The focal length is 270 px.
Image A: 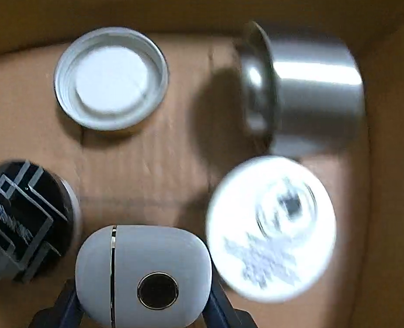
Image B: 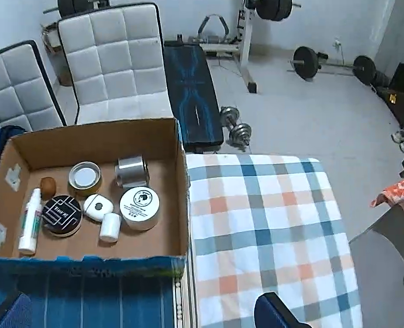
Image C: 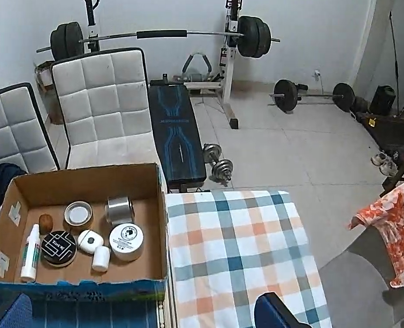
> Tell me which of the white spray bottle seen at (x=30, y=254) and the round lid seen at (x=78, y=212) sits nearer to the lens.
It looks like the white spray bottle is nearer.
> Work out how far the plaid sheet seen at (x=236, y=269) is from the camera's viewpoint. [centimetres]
Estimated at 49 centimeters.
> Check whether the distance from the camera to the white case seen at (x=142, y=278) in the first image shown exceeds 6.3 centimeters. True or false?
True
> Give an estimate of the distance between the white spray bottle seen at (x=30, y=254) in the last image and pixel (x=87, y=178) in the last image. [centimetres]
It's about 20 centimeters.
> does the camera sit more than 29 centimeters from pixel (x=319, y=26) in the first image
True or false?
False
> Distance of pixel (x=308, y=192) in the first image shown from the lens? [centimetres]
Its depth is about 12 centimeters.
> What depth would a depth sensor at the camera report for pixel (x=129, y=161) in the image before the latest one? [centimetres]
Around 44 centimeters.
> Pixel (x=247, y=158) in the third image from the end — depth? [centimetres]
16 centimeters from the camera.
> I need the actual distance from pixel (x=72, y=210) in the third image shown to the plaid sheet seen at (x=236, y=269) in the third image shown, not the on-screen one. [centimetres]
~36 centimeters
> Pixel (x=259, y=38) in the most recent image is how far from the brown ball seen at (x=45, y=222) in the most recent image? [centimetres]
roughly 168 centimeters
